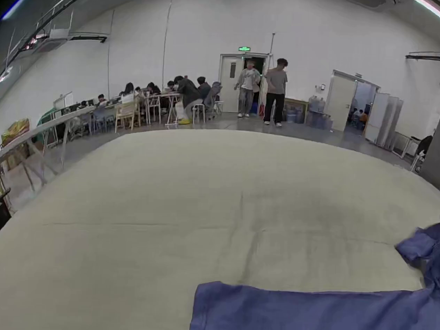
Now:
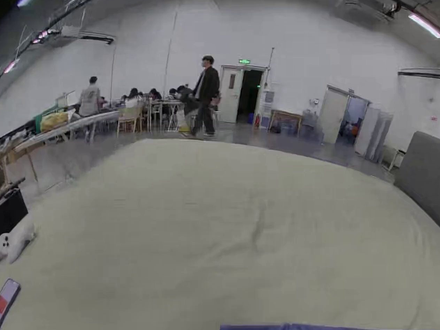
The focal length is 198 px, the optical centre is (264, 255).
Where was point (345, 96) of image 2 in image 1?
[352, 81]
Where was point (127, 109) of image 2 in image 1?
[123, 105]
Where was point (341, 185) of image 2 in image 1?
[367, 178]
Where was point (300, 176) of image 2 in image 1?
[313, 167]
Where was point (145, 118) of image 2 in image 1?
[144, 113]
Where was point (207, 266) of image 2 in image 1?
out of view
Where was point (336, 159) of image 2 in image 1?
[346, 145]
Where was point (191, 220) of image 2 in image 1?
[137, 257]
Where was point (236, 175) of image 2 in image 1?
[224, 169]
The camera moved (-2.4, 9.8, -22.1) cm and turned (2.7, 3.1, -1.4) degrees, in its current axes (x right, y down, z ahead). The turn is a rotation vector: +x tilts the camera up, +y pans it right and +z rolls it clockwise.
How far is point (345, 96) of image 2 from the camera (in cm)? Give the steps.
Match in image 1: (352, 81)
Lens distortion: too large to triangulate
Depth by eye ≈ 508.2 cm
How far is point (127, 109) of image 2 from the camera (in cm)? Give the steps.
Match in image 1: (123, 105)
Lens distortion: too large to triangulate
Depth by eye ≈ 308.7 cm
